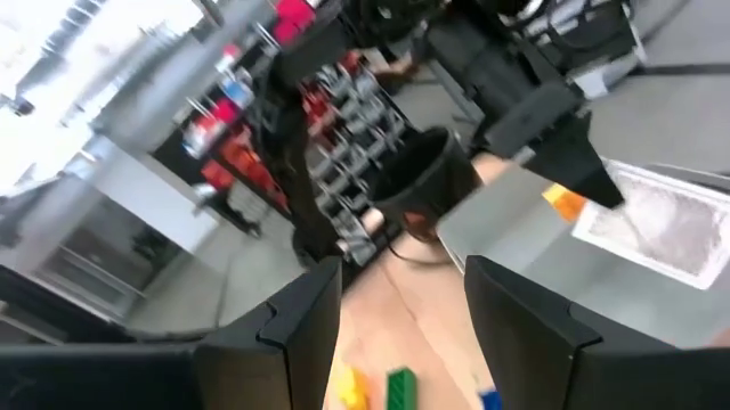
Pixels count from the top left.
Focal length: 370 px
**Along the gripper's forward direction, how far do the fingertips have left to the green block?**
26.4 centimetres.

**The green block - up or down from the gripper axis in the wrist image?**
Down.

